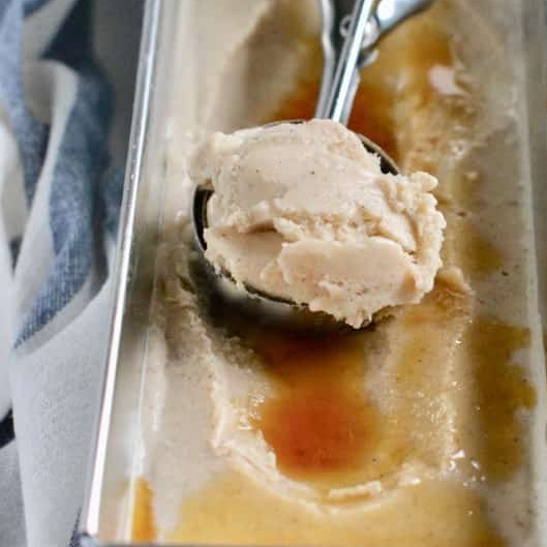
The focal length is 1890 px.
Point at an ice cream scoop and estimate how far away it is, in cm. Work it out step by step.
Position in the image: (317, 219)
Edge pixels: (193, 169), (437, 268)
Apparent size = √((437 − 193)² + (268 − 169)²) = 263 px
Physical size ≈ 6.4 cm
Depth = focal length × physical size / apparent size = 1890 × 6.4 / 263 = 46.0 cm
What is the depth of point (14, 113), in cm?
54.8
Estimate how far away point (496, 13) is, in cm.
54.7
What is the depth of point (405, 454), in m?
0.443
